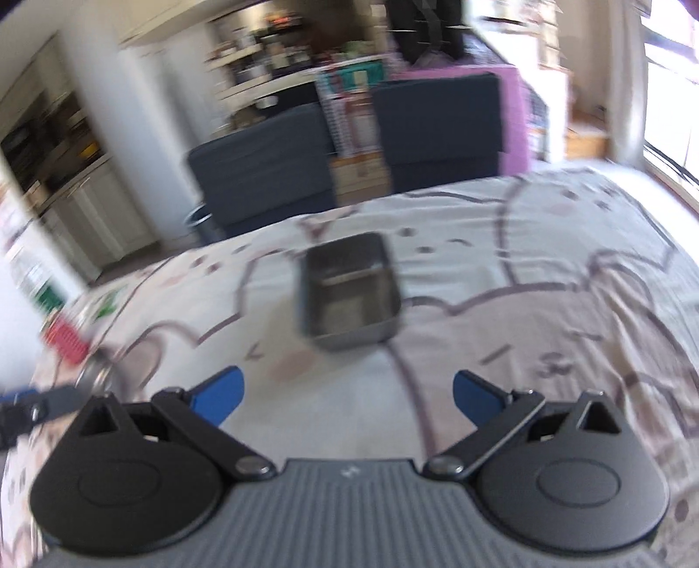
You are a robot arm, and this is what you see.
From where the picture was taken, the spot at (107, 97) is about 131.5 centimeters away.
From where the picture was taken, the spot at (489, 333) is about 29.7 centimeters away.
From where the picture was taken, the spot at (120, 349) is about 41.6 centimeters away.
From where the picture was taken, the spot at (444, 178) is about 92.6 centimeters away.
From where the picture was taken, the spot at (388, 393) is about 28.4 centimeters away.
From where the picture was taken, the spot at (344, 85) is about 153.8 centimeters away.
